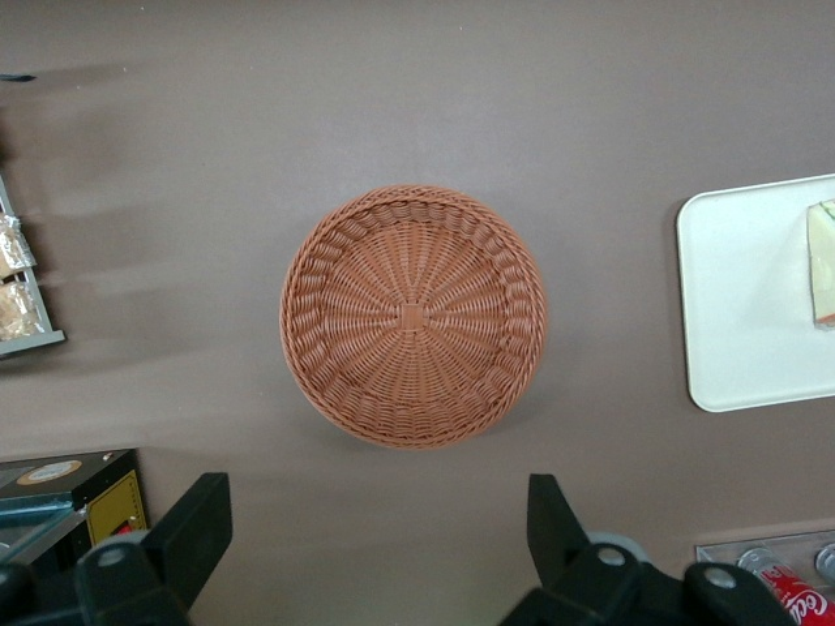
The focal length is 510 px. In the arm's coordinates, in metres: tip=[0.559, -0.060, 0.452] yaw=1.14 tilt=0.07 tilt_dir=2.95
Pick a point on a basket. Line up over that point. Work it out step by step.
Basket: pixel (414, 317)
Spot straight below the gripper: (414, 325)
Gap right in the image ≈ 0.000 m
Gap up in the image ≈ 0.010 m
Image right, in the arm's axes = (cos(yaw), sin(yaw)) = (cos(1.14), sin(1.14)) = (0.418, 0.909)
Image up, in the arm's axes = (-sin(yaw), cos(yaw)) = (-0.909, 0.418)
Move = gap right × image right + gap up × image up = 0.000 × (0.418, 0.909) + 0.010 × (-0.909, 0.418) = (-0.009, 0.004) m
Goal = tip + move = (0.559, -0.060) + (-0.009, 0.004) = (0.550, -0.056) m
Length of the move = √((-0.009)² + 0.004²) = 0.010 m
Lined up before moving (within 0.02 m)? 0.010 < 0.02, so yes
